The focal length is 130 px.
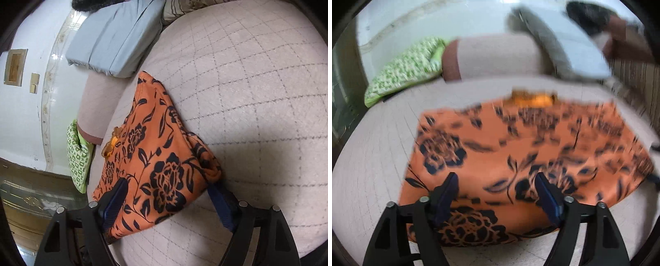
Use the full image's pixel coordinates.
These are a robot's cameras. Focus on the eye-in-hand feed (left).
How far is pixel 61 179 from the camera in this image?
3.659 ft

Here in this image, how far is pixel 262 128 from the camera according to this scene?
0.084 m

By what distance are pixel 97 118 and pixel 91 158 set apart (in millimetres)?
341

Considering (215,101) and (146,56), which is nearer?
(215,101)

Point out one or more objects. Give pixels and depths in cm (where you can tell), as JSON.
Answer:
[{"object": "pale quilted bed cover", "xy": [256, 102], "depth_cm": 9.1}, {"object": "white wall", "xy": [24, 115]}, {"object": "folded grey-blue cloth", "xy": [115, 41], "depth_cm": 30.3}]

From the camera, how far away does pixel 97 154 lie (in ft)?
2.441

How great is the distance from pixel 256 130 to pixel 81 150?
0.904m

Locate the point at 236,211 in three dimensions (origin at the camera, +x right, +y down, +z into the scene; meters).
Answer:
(0.046, 0.044, 0.064)

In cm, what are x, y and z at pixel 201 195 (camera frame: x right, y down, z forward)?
(3.7, 5.4, 11.9)

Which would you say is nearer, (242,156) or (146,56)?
(242,156)

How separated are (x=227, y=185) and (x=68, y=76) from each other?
1.067 metres

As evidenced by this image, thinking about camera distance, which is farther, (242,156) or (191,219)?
(191,219)

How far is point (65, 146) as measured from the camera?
1.025 m

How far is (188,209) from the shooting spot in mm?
127

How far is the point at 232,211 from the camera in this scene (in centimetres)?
6.4

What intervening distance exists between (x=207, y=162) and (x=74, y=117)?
3.770 ft

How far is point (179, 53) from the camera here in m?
0.212

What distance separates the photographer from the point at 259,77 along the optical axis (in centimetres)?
8.7
